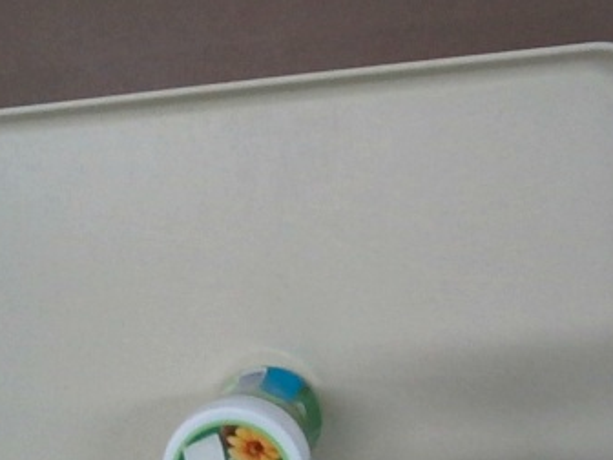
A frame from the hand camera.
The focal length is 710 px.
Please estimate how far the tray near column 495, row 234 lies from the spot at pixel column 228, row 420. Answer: 0.149 meters
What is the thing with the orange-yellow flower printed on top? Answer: It's a small round container with a white-rimmed lid and a green and blue label.
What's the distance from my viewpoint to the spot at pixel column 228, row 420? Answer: 0.255 meters
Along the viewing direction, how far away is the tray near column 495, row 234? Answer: 0.322 meters
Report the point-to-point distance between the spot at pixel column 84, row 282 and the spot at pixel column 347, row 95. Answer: 0.154 meters
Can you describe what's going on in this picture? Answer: A pale beige tray with a raised rim fills most of the view, resting against a dark brown surface. Near the bottom edge stands a round container with a white-rimmed lid and colorful printing, partly cut off by the frame. The rest of the tray looks empty.
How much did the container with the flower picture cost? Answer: I can't tell its price from this photo.
